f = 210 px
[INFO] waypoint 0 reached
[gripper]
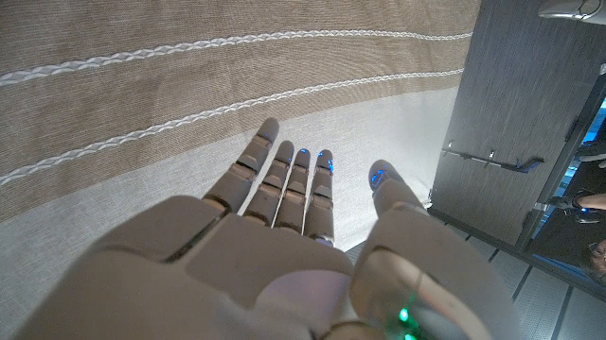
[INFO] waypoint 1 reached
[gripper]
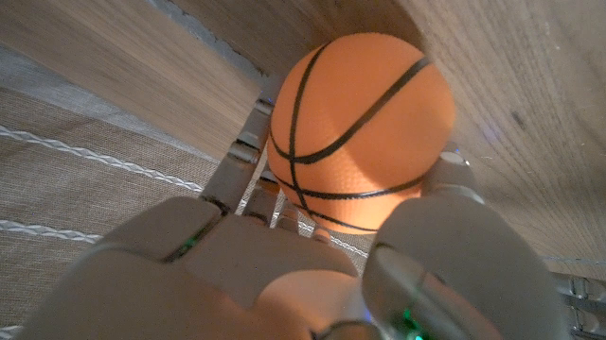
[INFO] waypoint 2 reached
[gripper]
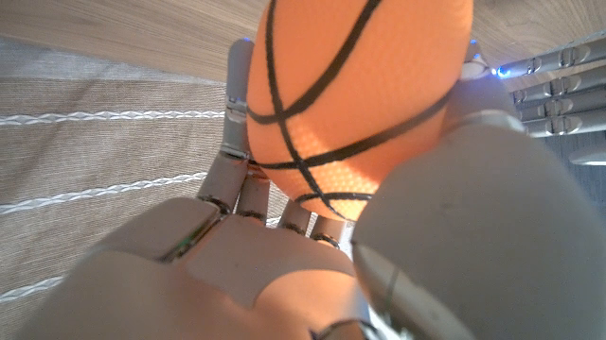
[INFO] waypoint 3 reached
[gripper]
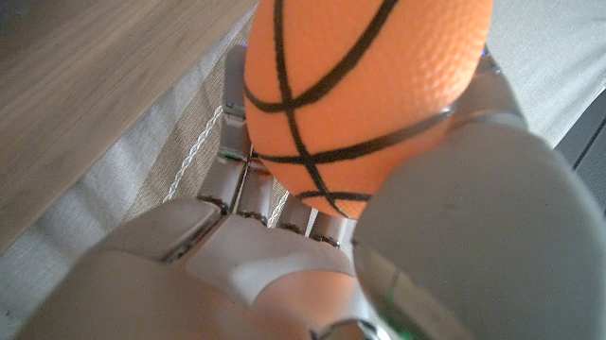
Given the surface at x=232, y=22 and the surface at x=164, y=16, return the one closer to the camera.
surface at x=164, y=16
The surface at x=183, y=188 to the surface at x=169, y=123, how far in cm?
9.1
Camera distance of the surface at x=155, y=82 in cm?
27.0
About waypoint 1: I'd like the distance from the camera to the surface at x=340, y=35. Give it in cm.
13.7
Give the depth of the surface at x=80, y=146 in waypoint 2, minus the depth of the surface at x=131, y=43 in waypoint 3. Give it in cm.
9.9
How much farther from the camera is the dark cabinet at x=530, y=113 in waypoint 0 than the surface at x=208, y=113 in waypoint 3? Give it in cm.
107.9
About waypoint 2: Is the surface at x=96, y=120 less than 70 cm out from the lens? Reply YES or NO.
YES
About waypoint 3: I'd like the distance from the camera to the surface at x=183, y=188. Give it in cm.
32.2
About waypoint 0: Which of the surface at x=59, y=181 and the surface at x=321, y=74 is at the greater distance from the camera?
surface at x=321, y=74
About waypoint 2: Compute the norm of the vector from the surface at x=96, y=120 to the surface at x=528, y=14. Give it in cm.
61.5
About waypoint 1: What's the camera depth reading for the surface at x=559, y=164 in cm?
17.7
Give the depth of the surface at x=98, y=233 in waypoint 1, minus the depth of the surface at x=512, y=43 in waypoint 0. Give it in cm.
-107.9
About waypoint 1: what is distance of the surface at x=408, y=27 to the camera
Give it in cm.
12.3
